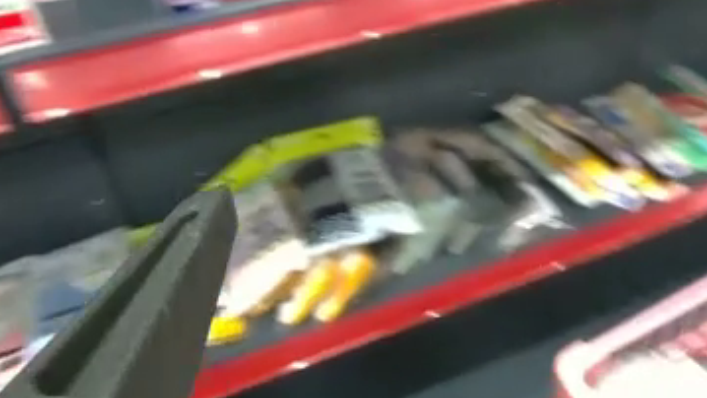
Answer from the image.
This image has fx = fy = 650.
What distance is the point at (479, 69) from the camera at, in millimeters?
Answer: 1008
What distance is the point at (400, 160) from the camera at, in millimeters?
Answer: 951
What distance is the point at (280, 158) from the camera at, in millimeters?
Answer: 930
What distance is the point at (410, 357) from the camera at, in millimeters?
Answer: 1147
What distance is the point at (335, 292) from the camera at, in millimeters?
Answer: 821
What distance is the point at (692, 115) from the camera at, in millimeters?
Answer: 1031
